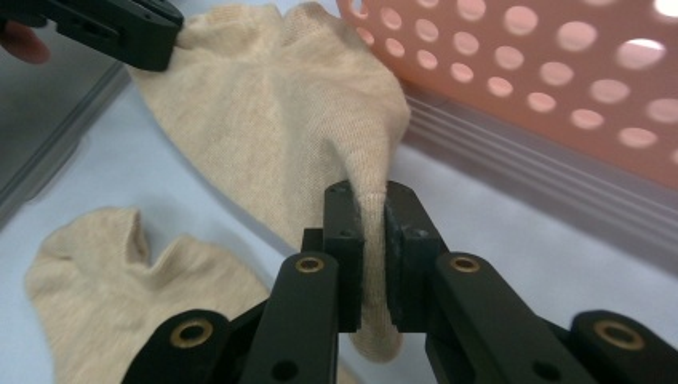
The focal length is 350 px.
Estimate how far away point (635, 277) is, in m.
0.117
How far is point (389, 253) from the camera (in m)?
0.087
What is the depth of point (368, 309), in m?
0.092
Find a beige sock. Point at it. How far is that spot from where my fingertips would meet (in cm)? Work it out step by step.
Where the fingertips would meet: pixel (365, 218), depth ≈ 11.2 cm
Beige sock: pixel (275, 100), depth ≈ 12.8 cm
Ahead = object depth − fingertip depth = 12.8 − 11.2 = 1.6 cm
Right of the fingertips ≈ -3.2 cm
Down from the fingertips ≈ -4.2 cm
Straight-line distance = √(ahead² + right² + down²) = √(1.6² + (-3.2)² + (-4.2)²) = 5.5 cm
